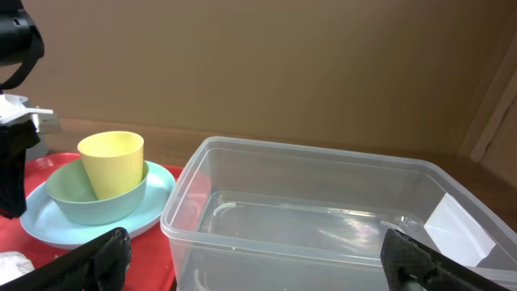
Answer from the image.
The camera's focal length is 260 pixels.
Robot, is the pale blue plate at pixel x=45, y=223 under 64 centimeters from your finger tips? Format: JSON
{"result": true}
